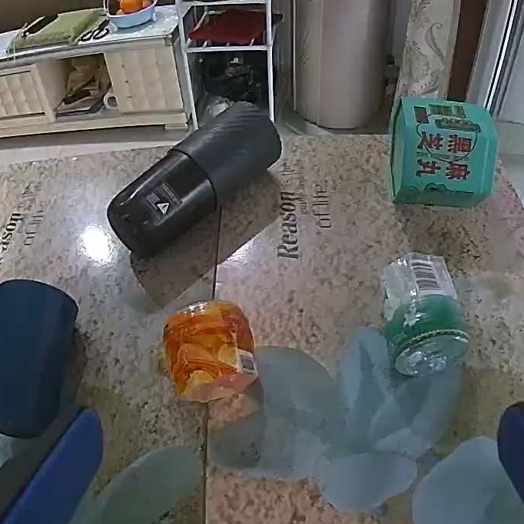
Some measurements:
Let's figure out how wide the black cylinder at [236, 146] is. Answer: Just about 6.8 cm.
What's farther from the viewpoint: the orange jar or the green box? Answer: I'd go with the green box.
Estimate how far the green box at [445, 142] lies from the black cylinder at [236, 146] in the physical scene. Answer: My estimate is 19.3 cm.
